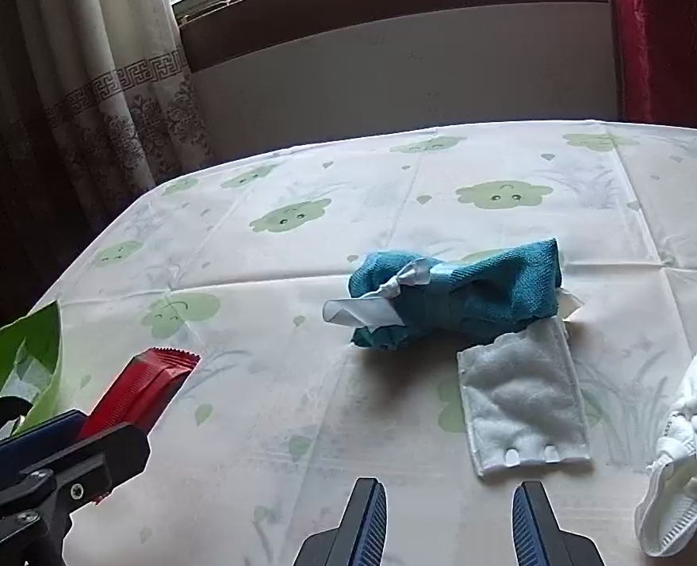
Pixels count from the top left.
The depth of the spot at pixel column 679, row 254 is 23.6 cm.
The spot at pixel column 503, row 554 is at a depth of 14.0 cm.
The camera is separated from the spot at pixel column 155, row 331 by 31.5 cm.
